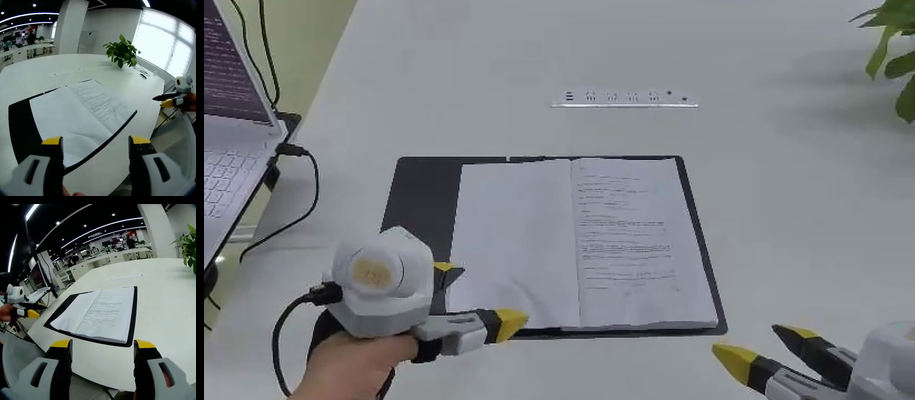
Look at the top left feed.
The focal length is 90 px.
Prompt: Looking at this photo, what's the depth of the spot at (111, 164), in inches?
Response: Approx. 7.0 in.

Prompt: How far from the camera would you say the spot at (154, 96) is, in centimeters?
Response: Approx. 57.4 cm.

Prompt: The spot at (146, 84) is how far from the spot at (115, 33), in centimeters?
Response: Approx. 238.9 cm.

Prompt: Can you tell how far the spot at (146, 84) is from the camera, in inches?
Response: Approx. 29.8 in.

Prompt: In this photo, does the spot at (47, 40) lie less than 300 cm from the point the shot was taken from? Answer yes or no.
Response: No.

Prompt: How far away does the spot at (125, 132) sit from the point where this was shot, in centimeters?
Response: Approx. 27.3 cm.

